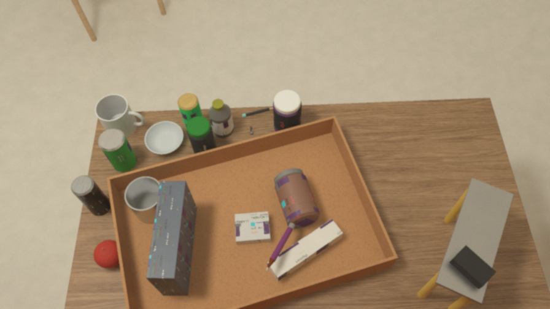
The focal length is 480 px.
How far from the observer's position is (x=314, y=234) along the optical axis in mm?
1144

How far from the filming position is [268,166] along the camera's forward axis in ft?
4.195

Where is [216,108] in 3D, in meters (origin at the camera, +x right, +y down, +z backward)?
(-0.148, -0.117, -1.229)

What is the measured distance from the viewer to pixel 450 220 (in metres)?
1.173

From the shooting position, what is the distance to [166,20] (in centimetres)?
252.3

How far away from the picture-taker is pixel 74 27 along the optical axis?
251.5 cm

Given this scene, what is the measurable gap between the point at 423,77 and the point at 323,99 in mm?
497

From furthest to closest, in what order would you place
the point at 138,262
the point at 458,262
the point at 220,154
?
the point at 220,154, the point at 138,262, the point at 458,262

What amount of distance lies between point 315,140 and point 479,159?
1.424 ft

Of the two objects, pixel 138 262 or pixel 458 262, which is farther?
pixel 138 262

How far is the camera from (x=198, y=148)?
1.235m

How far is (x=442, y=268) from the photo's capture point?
0.953 meters

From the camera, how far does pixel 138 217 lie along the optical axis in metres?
1.188

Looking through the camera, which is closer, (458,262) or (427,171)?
(458,262)

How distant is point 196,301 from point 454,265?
1.876 ft

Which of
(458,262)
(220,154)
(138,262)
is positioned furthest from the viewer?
(220,154)

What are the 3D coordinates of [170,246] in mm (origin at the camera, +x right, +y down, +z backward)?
(-219, 194, -1015)

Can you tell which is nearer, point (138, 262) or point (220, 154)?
point (138, 262)

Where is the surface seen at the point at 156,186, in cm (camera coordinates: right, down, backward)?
(-29.5, 7.9, -120.3)

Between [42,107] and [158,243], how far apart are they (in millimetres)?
1564

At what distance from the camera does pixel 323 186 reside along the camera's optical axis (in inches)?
49.06

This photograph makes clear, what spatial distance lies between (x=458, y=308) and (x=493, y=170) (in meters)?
0.404

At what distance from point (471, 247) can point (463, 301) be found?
0.401 ft
